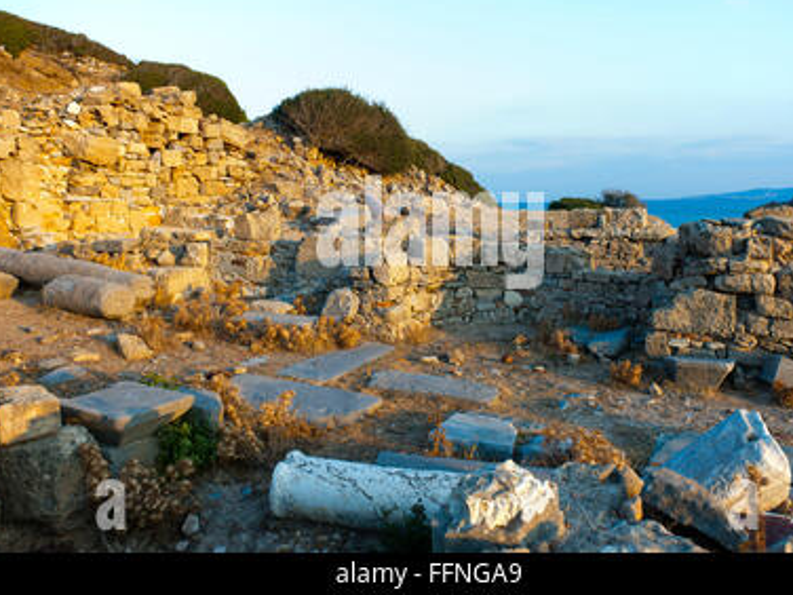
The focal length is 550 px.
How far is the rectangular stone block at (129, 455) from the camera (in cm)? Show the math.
Endpoints: (104, 457), (158, 446)
Real span: about 29.9 cm
Span in pixels = sqrt((158 - 104)^2 + (457 - 446)^2) = 55 px
Depth = focal length * real span / span in pixels = 550 * 29.9 / 55 = 299.0 cm
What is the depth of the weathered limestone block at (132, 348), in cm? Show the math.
Endpoints: (117, 350), (153, 350)
Real span: about 33.0 cm
Span in pixels = 153 - 117 = 36 px
Depth = focal length * real span / span in pixels = 550 * 33.0 / 36 = 504.2 cm
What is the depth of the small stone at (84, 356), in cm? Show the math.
Endpoints: (72, 356), (101, 356)
Real span: about 25.3 cm
Span in pixels = 101 - 72 = 29 px
Depth = focal length * real span / span in pixels = 550 * 25.3 / 29 = 479.8 cm
